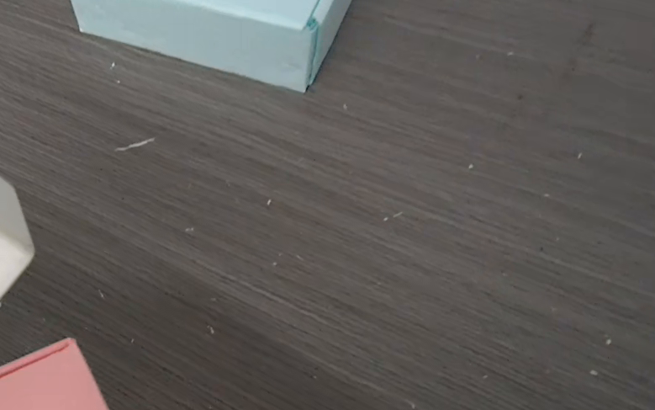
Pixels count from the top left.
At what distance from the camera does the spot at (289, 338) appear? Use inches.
10.9 in.
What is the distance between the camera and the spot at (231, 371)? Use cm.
26.7 cm.
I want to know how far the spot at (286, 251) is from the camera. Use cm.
29.7 cm.
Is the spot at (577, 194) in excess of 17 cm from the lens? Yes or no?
Yes.
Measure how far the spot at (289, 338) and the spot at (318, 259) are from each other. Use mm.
40 mm.
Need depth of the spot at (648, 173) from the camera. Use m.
0.326 m.
